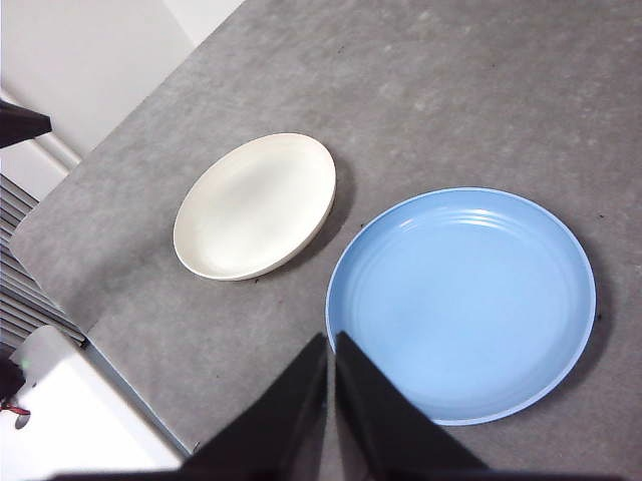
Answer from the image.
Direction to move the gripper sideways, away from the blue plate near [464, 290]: left.
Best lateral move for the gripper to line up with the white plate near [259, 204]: left.
